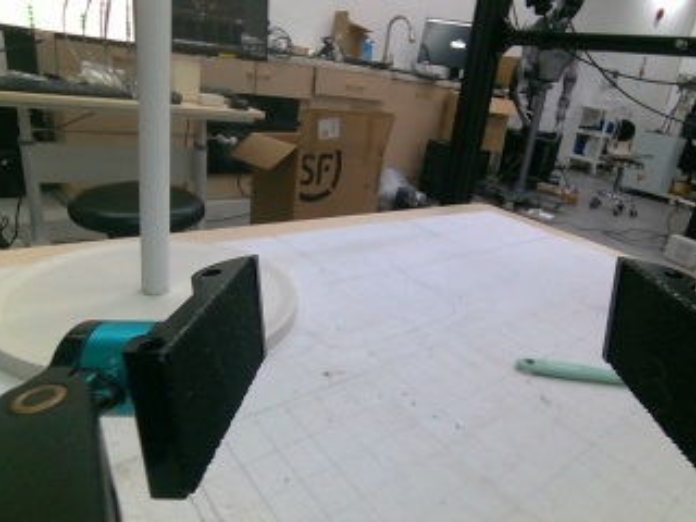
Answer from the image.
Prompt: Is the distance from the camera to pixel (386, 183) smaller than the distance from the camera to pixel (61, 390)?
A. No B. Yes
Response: A

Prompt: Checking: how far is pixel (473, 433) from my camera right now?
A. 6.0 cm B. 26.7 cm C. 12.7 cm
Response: B

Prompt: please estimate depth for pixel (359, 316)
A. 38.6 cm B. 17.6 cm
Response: A

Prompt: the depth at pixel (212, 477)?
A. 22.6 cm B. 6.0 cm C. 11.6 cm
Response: A

